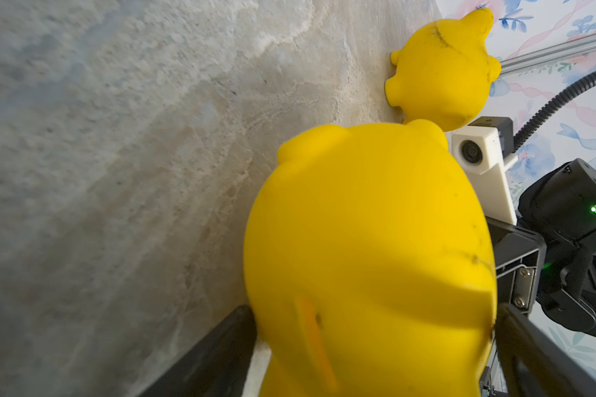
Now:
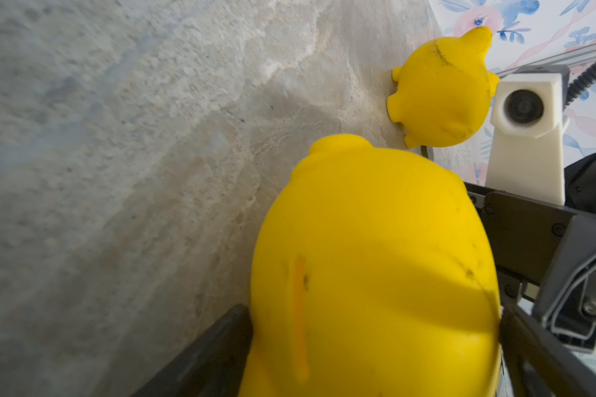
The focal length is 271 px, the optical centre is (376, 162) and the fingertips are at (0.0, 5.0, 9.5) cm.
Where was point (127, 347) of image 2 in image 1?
[113, 313]
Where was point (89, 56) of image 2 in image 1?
[69, 14]
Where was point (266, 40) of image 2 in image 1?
[259, 12]
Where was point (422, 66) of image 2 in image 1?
[421, 48]
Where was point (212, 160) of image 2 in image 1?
[202, 131]
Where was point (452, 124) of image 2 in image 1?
[451, 108]
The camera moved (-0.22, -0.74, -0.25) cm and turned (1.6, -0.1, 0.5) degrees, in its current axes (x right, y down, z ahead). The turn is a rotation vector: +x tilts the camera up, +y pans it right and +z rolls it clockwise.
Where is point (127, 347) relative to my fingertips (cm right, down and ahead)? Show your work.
Match in image 1: (113, 313)
Lens distortion: small, but non-square pixels can throw off triangulation
Depth by eye ≈ 8.2 cm
Right of the camera ≈ -7.6 cm
Down from the camera ≈ 5.3 cm
Offset = (right, down, depth) - fingertips = (-7.6, 5.3, 8.2) - (0.0, 5.0, 9.5) = (-7.6, 0.3, -1.3) cm
If I closed now, would that point be between the fingertips? no
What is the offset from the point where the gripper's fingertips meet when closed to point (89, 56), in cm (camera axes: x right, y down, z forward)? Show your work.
Match in image 1: (69, 14)
Lens distortion: small
Without the rotation = (69, 14) rotated by (-1.6, 0.1, -0.5) degrees = (73, 27)
Disparity in y = 27 - 56 = -29 px
Pixels from centre = 27 - 162 = -135 px
Depth = (focal length * move down - pixels from centre * move ahead) / disparity = (271 * (-0.74) - (-135) * (-0.25)) / (-29) = (-200.54 - 33.75) / (-29) = -234.29 / (-29) = 8.1 cm
Right of the camera ≈ -8.6 cm
Down from the camera ≈ -3.0 cm
Offset = (right, down, depth) - fingertips = (-8.6, -3.0, 8.1) - (0.0, 5.0, 9.5) = (-8.6, -8.0, -1.4) cm
If I closed now, would that point be between the fingertips? no
